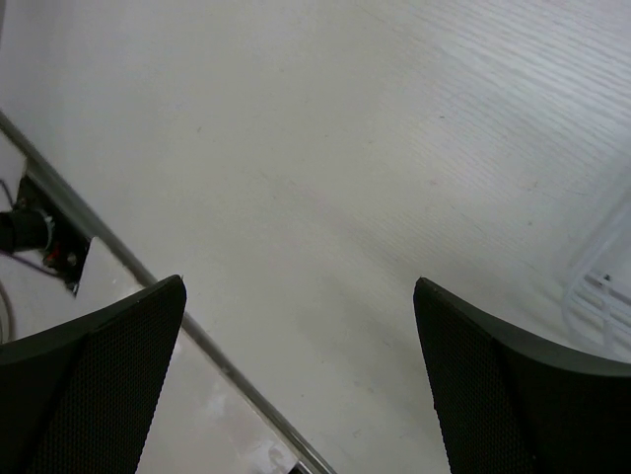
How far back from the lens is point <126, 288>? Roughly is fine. Roughly 0.53 m.
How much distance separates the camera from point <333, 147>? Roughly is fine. Roughly 0.36 m.
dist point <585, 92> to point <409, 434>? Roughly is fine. Roughly 0.31 m.
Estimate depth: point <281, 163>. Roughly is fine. Roughly 0.39 m.
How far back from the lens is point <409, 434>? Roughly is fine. Roughly 0.36 m.
